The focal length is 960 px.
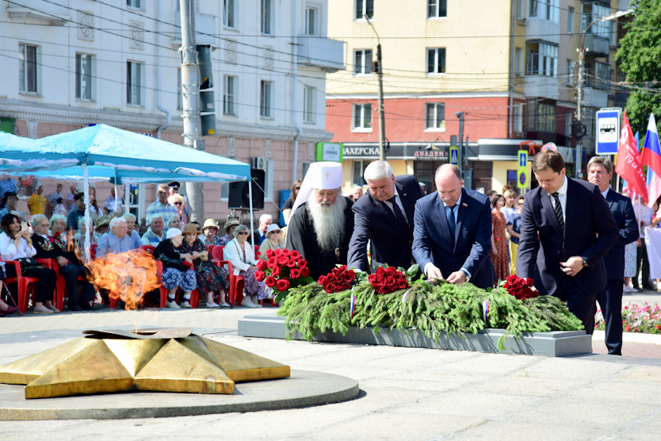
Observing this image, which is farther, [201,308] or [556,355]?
[201,308]

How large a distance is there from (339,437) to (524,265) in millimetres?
3728

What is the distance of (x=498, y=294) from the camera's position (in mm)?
7901

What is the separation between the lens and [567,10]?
55.2m

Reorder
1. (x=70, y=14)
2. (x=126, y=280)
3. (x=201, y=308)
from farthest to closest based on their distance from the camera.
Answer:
(x=70, y=14) → (x=201, y=308) → (x=126, y=280)

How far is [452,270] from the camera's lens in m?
8.53

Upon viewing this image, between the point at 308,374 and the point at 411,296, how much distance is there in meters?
1.85

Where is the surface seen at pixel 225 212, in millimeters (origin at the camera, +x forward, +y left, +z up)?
(38365, 4164, 300)

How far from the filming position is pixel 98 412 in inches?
212

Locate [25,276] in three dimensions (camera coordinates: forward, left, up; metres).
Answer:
(13.55, 4.24, -0.78)

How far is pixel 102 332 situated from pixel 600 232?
13.7 ft

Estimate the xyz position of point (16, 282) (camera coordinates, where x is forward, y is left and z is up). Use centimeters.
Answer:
(1354, 437, -86)

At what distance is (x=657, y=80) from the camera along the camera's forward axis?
145 ft

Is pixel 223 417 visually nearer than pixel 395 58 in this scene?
Yes

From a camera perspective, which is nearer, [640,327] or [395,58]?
[640,327]

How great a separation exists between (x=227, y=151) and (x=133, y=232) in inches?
937

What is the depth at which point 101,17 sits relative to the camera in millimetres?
32219

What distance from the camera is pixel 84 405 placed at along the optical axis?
5475 millimetres

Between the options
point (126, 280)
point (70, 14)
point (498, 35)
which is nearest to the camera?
point (126, 280)

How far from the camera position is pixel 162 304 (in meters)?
14.9

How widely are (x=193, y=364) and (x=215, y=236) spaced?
38.9 ft

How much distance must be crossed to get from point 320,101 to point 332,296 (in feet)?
118

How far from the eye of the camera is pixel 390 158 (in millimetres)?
51920
